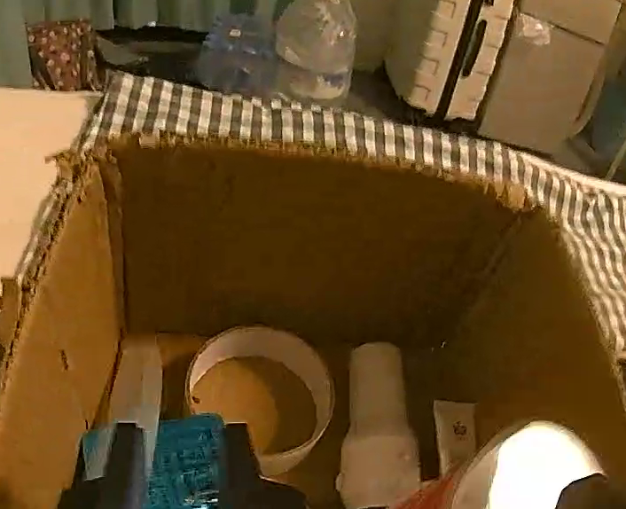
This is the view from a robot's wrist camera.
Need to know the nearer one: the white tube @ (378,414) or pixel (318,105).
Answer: Between the white tube @ (378,414) and pixel (318,105), the one that comes first in depth is the white tube @ (378,414).
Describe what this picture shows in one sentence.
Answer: A dark gripper is over an open cardboard box that holds a shiny blue packet, a round ring, a white bottle-like object and a few other items, with a checked cloth around the box and luggage and clear plastic bottles behind it.
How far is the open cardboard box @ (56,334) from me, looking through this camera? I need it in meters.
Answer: The photo places the open cardboard box @ (56,334) at a depth of 0.18 meters.
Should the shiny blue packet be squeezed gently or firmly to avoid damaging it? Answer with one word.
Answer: Gently
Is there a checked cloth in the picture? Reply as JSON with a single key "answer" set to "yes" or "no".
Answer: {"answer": "yes"}
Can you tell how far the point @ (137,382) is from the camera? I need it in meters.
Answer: The depth of the point @ (137,382) is 0.28 meters.
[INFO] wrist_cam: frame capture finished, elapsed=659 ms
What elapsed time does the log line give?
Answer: 659 ms
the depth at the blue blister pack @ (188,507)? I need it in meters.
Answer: From the viewpoint of this photo, the blue blister pack @ (188,507) is 0.20 meters away.
